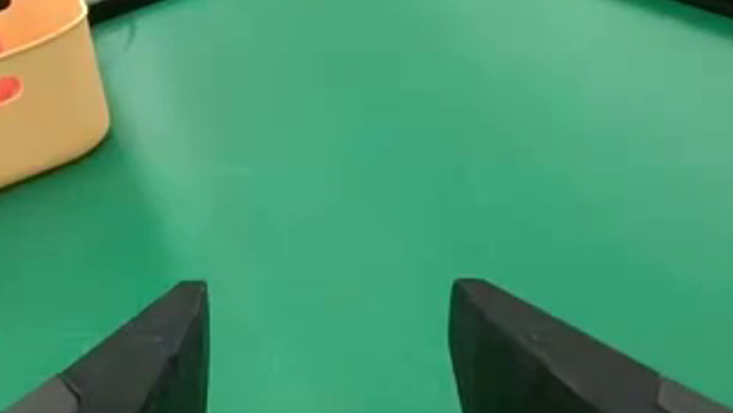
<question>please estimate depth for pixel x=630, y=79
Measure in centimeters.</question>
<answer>Estimated at 39.5 centimeters.</answer>
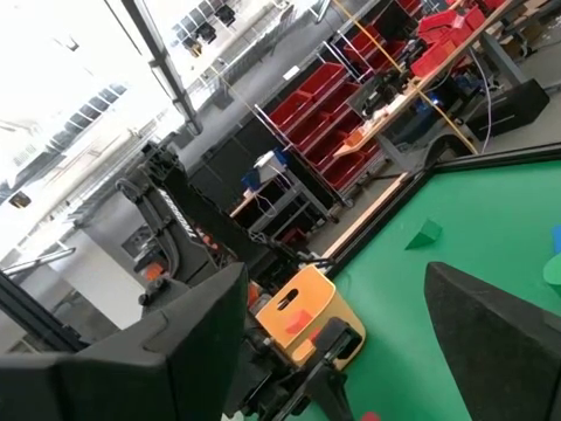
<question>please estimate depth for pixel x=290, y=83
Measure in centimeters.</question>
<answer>Estimated at 364.0 centimeters.</answer>
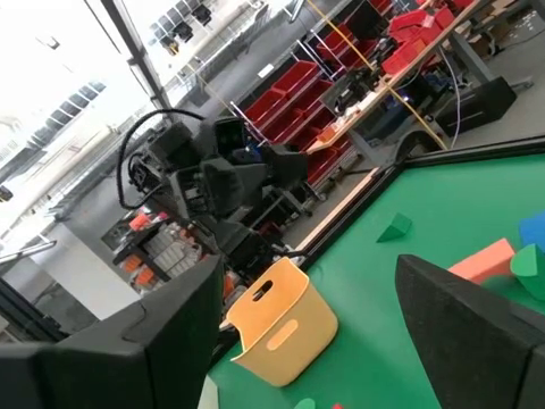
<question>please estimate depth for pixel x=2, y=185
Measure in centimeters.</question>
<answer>Estimated at 362.4 centimeters.</answer>
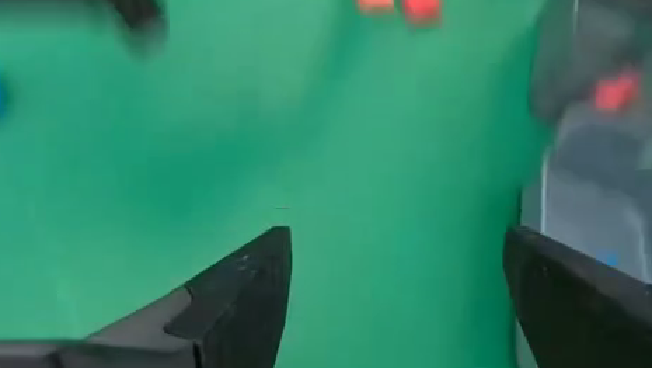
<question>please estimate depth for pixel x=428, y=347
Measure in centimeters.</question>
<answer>Estimated at 30.3 centimeters.</answer>
